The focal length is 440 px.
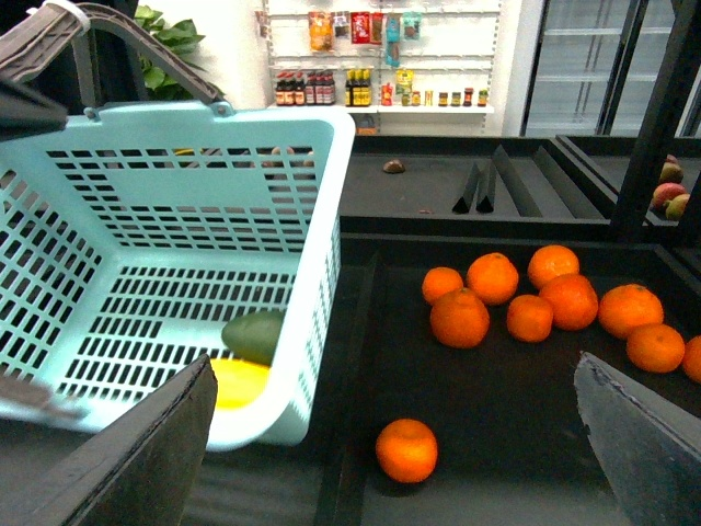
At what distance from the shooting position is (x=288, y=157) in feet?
1.32

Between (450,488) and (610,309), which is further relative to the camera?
(610,309)

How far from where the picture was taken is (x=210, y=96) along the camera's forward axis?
373 millimetres

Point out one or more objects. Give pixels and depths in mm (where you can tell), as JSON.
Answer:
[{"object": "basket", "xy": [319, 274]}, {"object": "lone orange", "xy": [406, 449], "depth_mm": 515}]

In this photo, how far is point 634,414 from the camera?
0.08 meters

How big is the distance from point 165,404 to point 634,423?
86mm

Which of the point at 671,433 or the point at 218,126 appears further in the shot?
the point at 218,126

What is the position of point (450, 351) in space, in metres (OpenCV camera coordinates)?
(0.165, 0.137, 0.720)

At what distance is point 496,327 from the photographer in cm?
76.8

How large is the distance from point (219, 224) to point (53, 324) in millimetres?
211

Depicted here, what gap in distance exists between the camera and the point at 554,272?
0.80 metres

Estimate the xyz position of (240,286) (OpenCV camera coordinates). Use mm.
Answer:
(-132, 22, 521)

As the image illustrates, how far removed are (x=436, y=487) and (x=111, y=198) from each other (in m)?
0.51

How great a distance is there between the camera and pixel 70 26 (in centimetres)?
30.8

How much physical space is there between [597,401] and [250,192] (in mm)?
404

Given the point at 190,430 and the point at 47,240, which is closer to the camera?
the point at 190,430

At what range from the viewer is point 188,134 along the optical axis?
0.40 meters

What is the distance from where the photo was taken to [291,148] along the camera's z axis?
0.40 meters
